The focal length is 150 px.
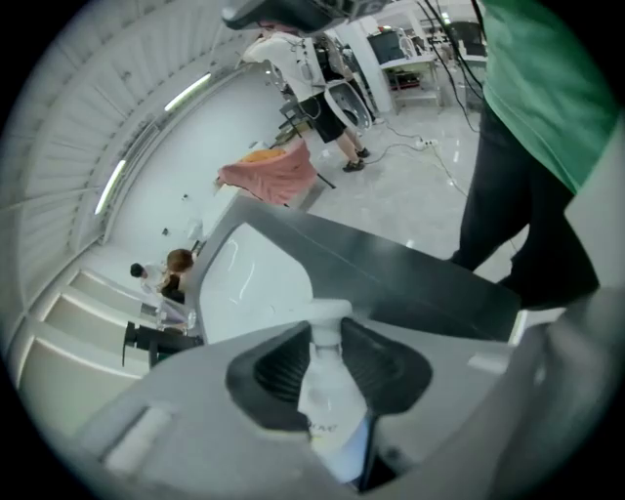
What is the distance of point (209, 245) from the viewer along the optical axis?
19.60 inches

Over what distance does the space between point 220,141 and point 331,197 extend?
4.055 m

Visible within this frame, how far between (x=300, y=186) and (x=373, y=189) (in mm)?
642

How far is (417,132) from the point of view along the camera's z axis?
1.299 m

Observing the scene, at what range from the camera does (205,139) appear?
2.784m

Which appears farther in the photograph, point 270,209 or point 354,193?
point 354,193

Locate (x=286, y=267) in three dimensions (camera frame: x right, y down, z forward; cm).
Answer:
(-5.5, 3.3, 25.1)

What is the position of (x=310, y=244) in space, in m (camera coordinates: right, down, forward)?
(-0.014, -0.005, 0.241)

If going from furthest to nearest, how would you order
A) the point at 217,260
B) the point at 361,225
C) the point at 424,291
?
the point at 361,225 → the point at 217,260 → the point at 424,291

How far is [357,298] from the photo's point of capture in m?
0.166

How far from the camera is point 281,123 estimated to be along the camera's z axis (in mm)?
4096

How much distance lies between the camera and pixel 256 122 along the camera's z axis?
352.2 centimetres

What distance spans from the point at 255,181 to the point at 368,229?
93.6 cm

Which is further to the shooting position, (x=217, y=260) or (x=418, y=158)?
(x=418, y=158)

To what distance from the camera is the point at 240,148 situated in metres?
3.541

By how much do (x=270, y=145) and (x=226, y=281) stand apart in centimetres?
524.0

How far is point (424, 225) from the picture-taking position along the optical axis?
852 mm

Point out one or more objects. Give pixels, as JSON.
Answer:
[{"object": "bottle", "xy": [332, 410]}]
